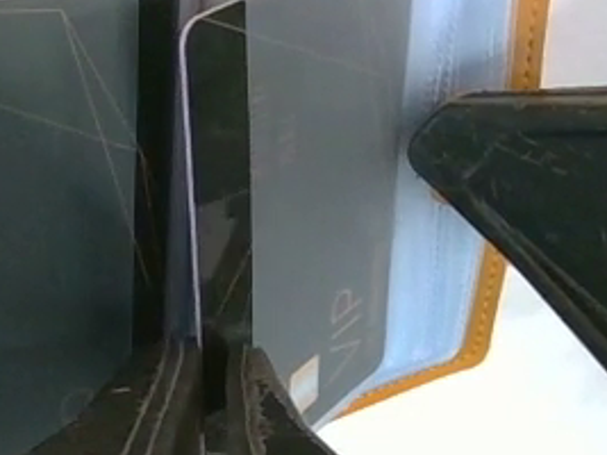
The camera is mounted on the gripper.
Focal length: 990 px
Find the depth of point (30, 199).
128 mm
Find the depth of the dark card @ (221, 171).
146 mm
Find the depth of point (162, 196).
143 mm
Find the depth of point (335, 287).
179 mm
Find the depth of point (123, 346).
149 mm
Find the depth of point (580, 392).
283 mm
